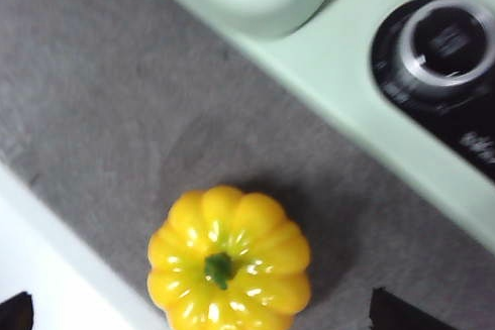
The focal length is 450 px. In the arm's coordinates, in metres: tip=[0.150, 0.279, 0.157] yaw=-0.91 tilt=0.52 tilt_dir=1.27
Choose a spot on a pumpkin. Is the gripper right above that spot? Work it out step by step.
Pumpkin: pixel (228, 267)
Where the gripper would land: (260, 272)
Gap right in the image ≈ -0.014 m
Gap up in the image ≈ 0.001 m
Image right, in the arm's axes = (cos(yaw), sin(yaw)) = (cos(-0.91), sin(-0.91)) = (0.614, -0.790)
Image up, in the arm's axes = (-sin(yaw), cos(yaw)) = (0.790, 0.614)
Move = gap right × image right + gap up × image up = -0.014 × (0.614, -0.790) + 0.001 × (0.790, 0.614) = (-0.008, 0.012) m
New position = tip + move = (0.150, 0.279) + (-0.008, 0.012) = (0.142, 0.291) m
Distance to move = √((-0.008)² + 0.012²) = 0.014 m
Lined up (within 0.02 m)? 0.014 < 0.02, so yes
